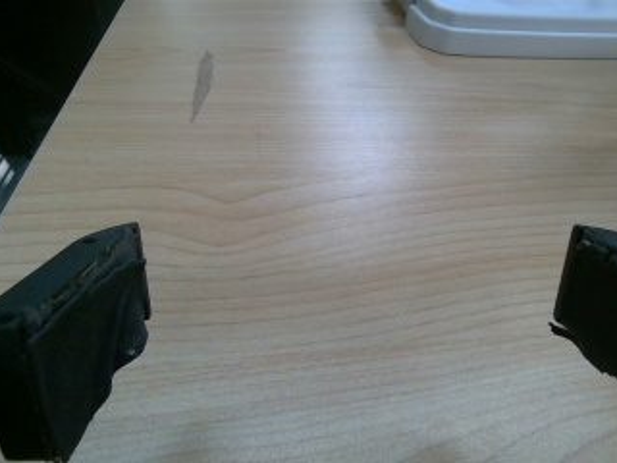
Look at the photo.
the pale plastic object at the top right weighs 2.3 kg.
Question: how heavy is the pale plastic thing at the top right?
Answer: it weighs 2.3 kg.

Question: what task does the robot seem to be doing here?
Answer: nothing clear, gripper open and empty

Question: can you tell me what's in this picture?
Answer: an open black gripper over a light wood-grain surface with a grey mark on it, and part of a pale plastic object at the top right.

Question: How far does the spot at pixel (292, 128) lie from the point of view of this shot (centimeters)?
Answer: Roughly 21.8 cm.

